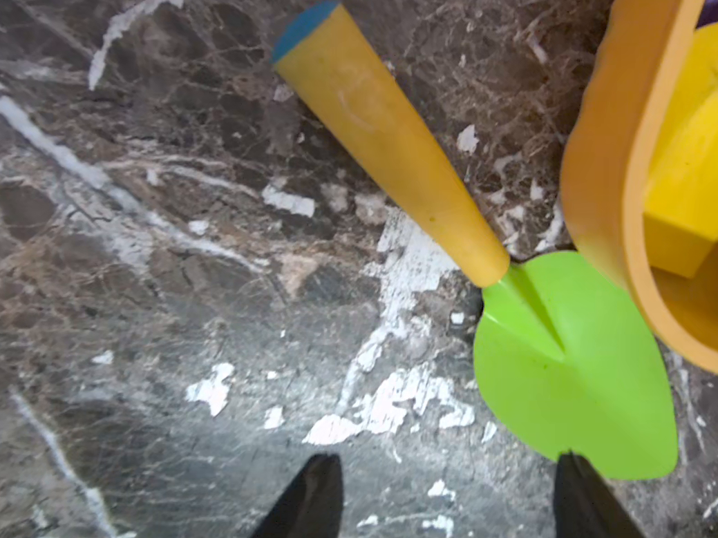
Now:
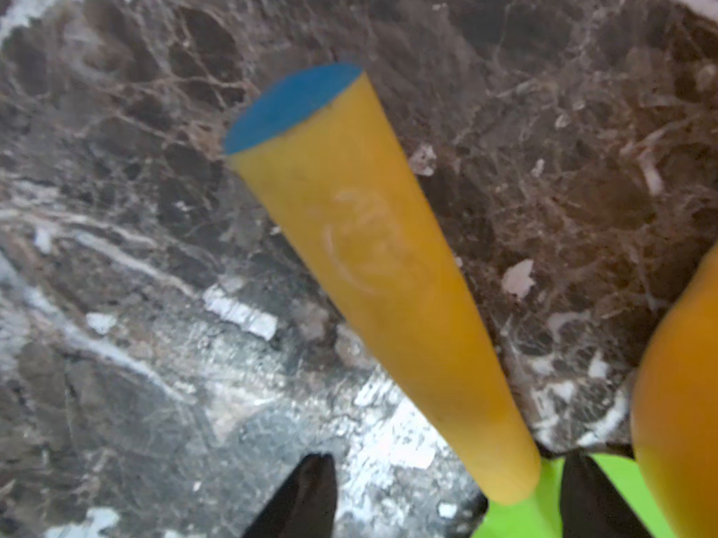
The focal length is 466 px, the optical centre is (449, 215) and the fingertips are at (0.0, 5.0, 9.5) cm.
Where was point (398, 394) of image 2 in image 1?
[405, 237]
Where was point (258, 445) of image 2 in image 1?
[319, 294]
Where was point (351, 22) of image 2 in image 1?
out of view
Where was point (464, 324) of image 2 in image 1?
[432, 147]
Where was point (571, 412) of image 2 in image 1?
[526, 228]
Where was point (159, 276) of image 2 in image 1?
[231, 186]
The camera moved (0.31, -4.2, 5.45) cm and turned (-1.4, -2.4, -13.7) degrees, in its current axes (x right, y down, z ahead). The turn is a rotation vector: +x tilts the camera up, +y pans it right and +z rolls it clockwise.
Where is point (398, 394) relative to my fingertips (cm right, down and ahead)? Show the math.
In image 1: (405, 237)
Lens distortion: small
With the camera's turn undone = (405, 237) rotated by (1.4, 2.4, 13.7) degrees = (422, 217)
Parallax in y = 217 - 394 = -177 px
Pixels from centre = 217 - 215 = 2 px
Depth = (focal length * move down - pixels from centre * move ahead) / parallax = (466 * (-4.2) - 2 * 5.45) / (-177) = (-1957.2 - 10.9) / (-177) = -1968.1 / (-177) = 11.1 cm
Right of the camera ≈ -1.2 cm
Down from the camera ≈ 4.0 cm
Offset = (right, down, depth) - fingertips = (-1.2, 4.0, 11.1) - (0.0, 5.0, 9.5) = (-1.2, -1.0, 1.6) cm
Would the fingertips close on that exact spot? no
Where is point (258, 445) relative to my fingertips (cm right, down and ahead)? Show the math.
In image 1: (319, 294)
Lens distortion: small
With the camera's turn undone = (319, 294) rotated by (1.4, 2.4, 13.7) degrees = (327, 251)
Parallax in y = 251 - 445 = -194 px
Pixels from centre = 251 - 215 = 36 px
Depth = (focal length * move down - pixels from centre * move ahead) / parallax = (466 * (-4.2) - 36 * 5.45) / (-194) = (-1957.2 - 196.2) / (-194) = -2153.4 / (-194) = 11.1 cm
Right of the camera ≈ -4.5 cm
Down from the camera ≈ 5.1 cm
Offset = (right, down, depth) - fingertips = (-4.5, 5.1, 11.1) - (0.0, 5.0, 9.5) = (-4.5, 0.1, 1.6) cm
Would the fingertips close on that exact spot? maybe
